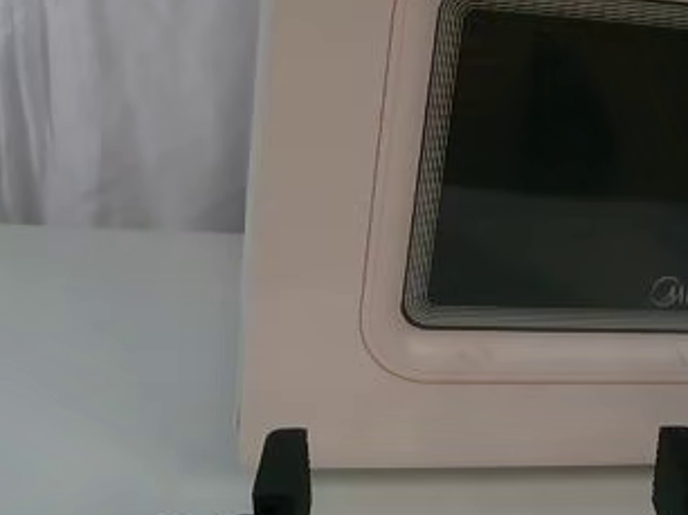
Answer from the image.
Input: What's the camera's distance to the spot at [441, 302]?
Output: About 12.6 in
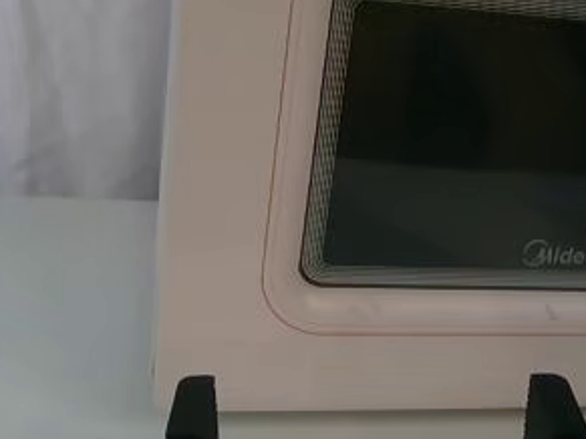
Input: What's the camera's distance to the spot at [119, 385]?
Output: About 14.8 in
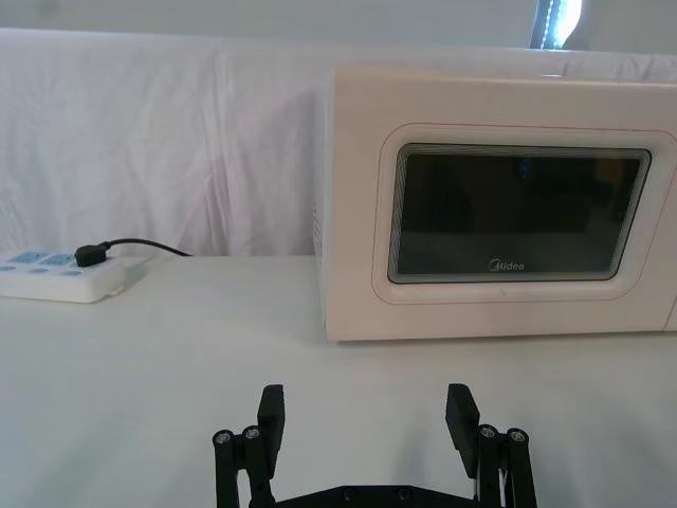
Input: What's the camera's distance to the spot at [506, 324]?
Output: About 16.0 in
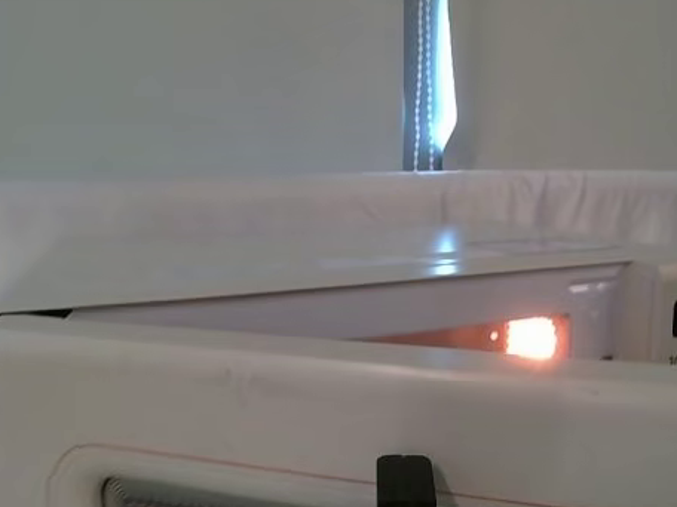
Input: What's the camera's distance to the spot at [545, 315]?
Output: About 12.5 in
